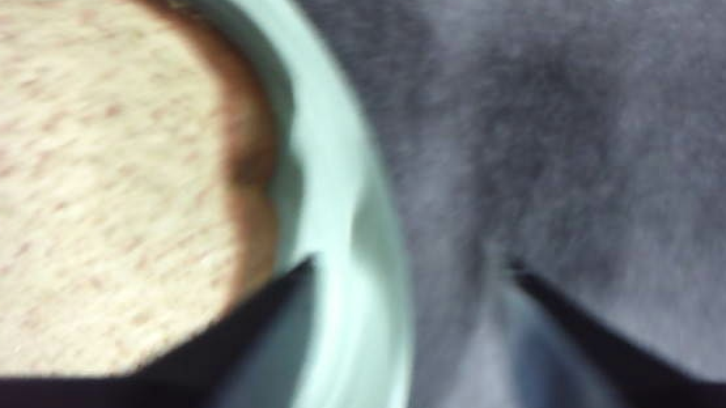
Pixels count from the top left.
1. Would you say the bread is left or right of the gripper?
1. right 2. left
2
